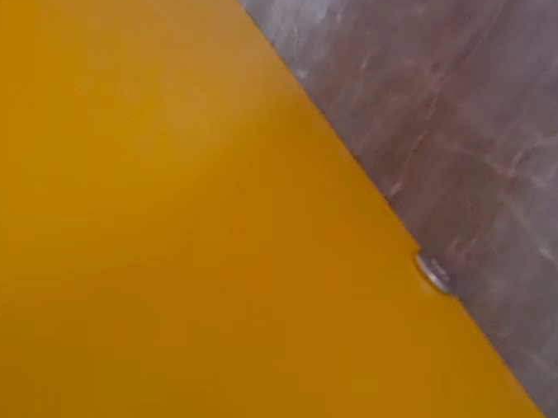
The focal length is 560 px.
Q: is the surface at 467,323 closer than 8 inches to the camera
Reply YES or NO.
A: YES
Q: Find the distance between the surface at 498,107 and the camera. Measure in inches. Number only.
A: 4.7
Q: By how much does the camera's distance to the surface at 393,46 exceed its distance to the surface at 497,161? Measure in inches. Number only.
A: 1.0
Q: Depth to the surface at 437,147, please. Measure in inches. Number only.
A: 5.0
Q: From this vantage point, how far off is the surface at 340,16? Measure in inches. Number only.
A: 6.1
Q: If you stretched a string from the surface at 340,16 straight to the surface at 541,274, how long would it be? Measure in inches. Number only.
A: 3.3
